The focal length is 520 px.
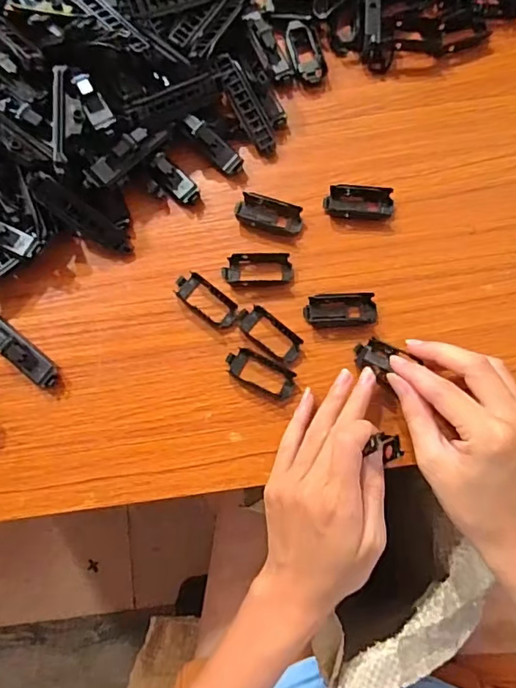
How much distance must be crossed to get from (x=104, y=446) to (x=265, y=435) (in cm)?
11.3

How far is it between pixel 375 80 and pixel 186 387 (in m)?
0.28

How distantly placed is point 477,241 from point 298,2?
9.16 inches

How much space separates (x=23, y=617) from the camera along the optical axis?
97.9 centimetres

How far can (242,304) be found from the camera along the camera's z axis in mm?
371

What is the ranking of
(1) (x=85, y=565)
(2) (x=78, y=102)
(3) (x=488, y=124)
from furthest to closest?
1. (1) (x=85, y=565)
2. (3) (x=488, y=124)
3. (2) (x=78, y=102)

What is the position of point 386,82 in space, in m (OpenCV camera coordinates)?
(0.101, -0.206, 0.400)

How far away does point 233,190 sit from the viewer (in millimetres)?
391

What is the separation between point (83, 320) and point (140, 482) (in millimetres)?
125

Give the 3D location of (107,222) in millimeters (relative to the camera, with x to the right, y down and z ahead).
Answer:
(-110, -89, 378)

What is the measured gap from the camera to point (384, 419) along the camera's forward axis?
0.35 metres

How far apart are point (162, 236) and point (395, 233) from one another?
17.4 centimetres

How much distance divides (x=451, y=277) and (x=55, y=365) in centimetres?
29.1

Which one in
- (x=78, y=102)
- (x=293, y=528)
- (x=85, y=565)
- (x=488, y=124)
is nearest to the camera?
(x=293, y=528)

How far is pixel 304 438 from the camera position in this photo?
1.099 ft

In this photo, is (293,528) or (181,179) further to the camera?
(181,179)

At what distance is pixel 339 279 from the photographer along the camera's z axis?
373 mm

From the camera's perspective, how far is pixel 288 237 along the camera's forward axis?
0.38 meters

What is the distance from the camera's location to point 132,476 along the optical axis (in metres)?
0.36

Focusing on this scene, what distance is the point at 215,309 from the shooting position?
1.230 ft

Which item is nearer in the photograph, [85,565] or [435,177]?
[435,177]

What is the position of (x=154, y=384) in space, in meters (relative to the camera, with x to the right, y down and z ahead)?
(-0.074, 0.029, 0.370)

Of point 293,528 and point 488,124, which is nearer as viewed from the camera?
point 293,528
